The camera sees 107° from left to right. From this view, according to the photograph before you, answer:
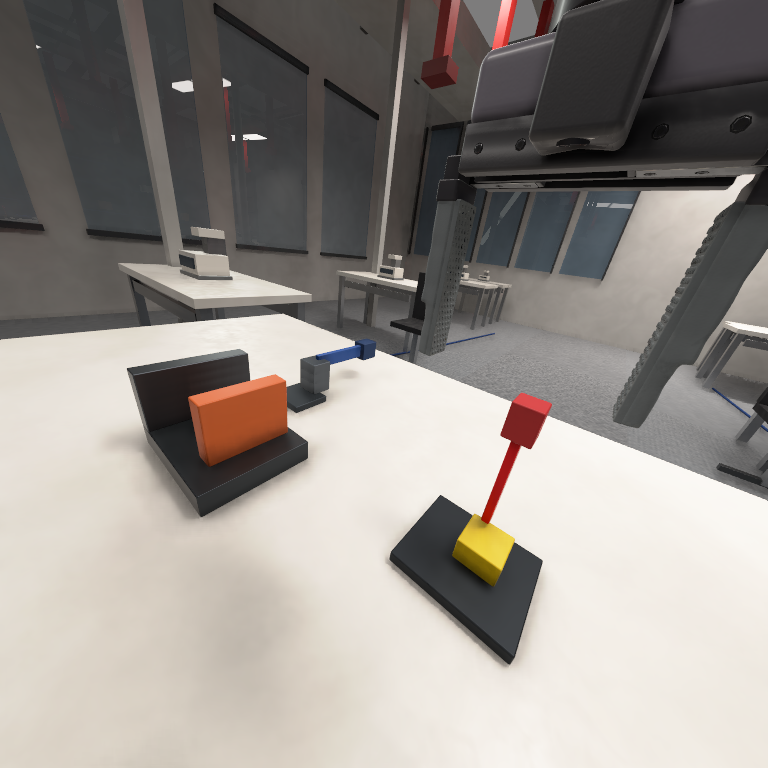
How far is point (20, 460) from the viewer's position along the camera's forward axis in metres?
0.390

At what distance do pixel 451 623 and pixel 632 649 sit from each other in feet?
0.588

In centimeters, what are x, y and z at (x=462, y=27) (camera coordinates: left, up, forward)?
(-96.3, 437.4, 346.1)

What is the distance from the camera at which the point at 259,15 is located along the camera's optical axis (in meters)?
3.520

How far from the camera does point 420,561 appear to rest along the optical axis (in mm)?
315

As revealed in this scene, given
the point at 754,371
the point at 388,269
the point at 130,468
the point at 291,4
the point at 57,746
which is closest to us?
the point at 57,746

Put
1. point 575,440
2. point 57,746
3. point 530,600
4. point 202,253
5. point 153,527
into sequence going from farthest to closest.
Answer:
point 202,253 > point 575,440 > point 153,527 > point 530,600 > point 57,746

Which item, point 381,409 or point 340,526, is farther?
point 381,409

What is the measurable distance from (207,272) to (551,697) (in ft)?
7.641

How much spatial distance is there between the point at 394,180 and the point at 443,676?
7.606 m

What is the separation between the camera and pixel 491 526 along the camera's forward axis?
333mm

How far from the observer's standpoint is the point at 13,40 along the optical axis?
237.9cm

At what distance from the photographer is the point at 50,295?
302.7 centimetres

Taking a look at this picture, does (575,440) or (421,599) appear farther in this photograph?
(575,440)

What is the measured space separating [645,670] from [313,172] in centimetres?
607.0

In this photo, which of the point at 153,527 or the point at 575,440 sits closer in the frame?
the point at 153,527

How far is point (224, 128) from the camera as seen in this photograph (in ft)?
11.971

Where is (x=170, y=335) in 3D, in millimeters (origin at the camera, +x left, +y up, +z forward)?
(671, 152, 886)

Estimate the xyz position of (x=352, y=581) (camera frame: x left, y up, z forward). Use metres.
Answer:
(0.034, -0.211, 0.302)

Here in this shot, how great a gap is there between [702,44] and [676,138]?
0.082 ft

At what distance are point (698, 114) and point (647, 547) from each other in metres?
0.498

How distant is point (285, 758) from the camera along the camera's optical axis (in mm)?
194

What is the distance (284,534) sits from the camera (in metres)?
0.340
